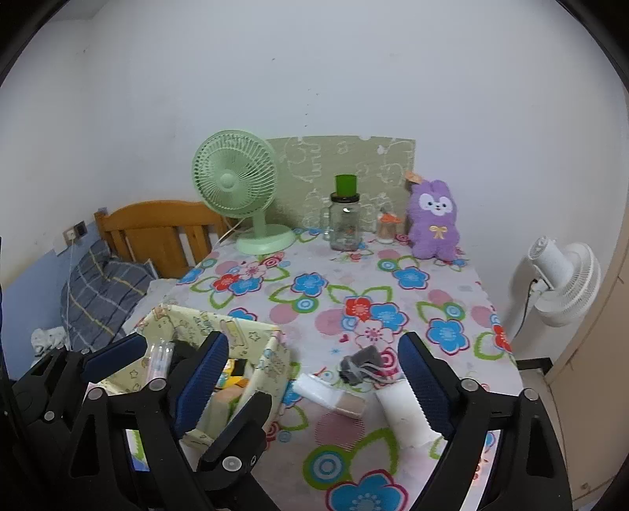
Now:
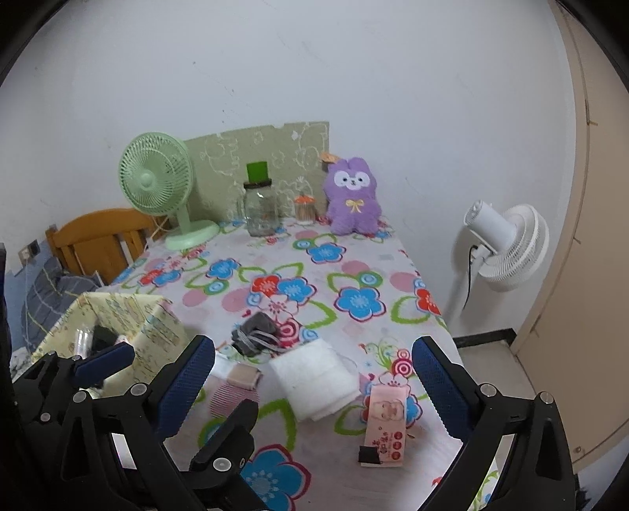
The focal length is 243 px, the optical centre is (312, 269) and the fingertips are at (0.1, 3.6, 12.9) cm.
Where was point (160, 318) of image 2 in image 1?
[275, 351]
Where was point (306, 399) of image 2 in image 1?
[411, 430]
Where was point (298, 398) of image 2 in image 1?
[405, 429]
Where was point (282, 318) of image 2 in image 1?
[380, 347]
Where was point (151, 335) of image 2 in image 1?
[268, 370]
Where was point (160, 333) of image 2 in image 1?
[274, 366]
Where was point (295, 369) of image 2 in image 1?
[403, 402]
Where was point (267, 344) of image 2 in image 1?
[373, 375]
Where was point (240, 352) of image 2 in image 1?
[345, 381]
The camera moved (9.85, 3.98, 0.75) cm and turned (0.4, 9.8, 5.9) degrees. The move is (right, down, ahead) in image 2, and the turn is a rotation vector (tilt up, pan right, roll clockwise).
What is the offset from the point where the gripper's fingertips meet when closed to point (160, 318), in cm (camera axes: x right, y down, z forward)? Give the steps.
Match in image 1: (275, 351)
Lens distortion: too large to triangulate
Depth by eye ~ 22.7 cm
Right of the camera ~ -16.9 cm
Down from the camera ~ 5.5 cm
Offset = (right, down, depth) - fingertips = (-16.9, 5.5, 22.7) - (0.1, 3.6, 12.9) = (-17.0, 1.9, 9.8) cm
Would the fingertips close on that exact spot? no
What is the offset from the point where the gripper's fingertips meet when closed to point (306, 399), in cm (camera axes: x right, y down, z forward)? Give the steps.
Match in image 1: (411, 430)
Lens distortion: too large to triangulate
Depth by eye ~ 21.9 cm
Right of the camera ~ -0.6 cm
Down from the camera ~ 13.1 cm
Offset = (right, down, depth) - fingertips = (-0.6, 13.1, 21.9) - (0.1, 3.6, 12.9) = (-0.7, 9.5, 9.0) cm
Would the fingertips close on that exact spot? no
